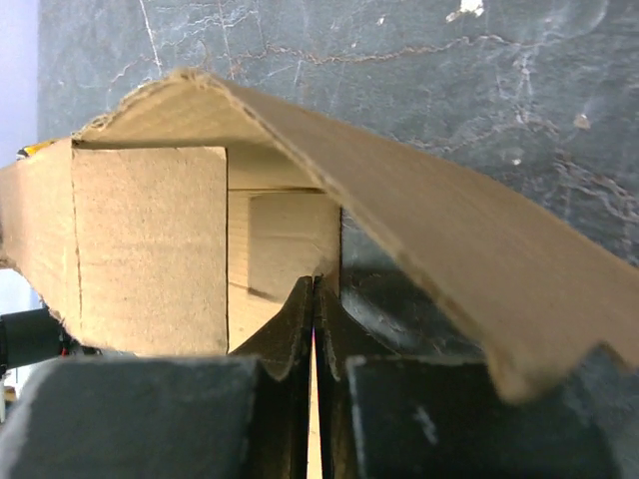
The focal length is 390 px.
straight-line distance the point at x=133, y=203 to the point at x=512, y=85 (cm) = 10.1
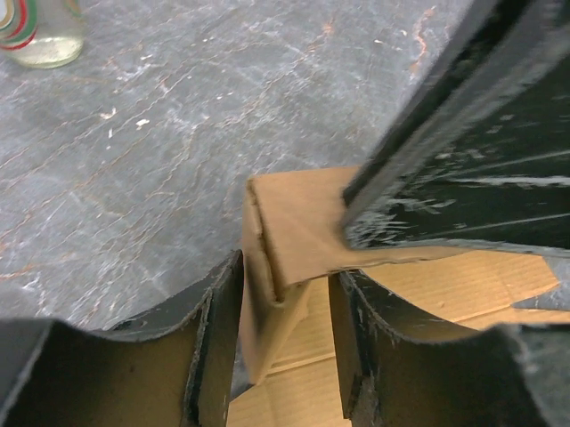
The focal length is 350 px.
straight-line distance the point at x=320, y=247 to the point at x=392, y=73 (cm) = 29.4
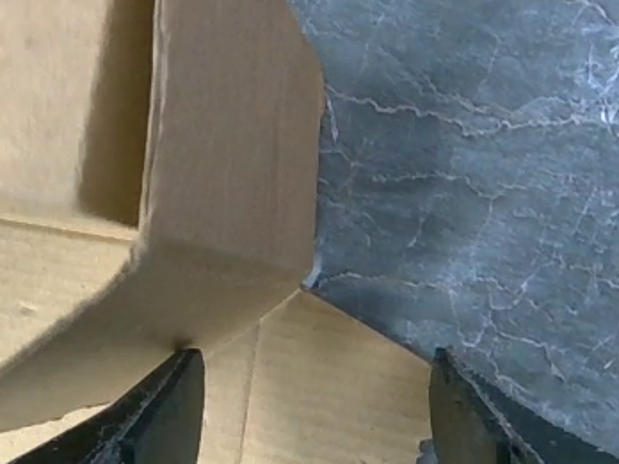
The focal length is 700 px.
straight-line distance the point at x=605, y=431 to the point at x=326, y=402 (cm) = 6.5
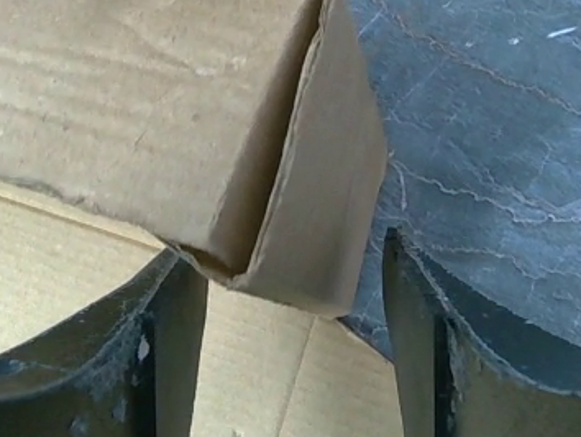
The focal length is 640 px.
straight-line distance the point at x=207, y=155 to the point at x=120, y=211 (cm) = 1.5
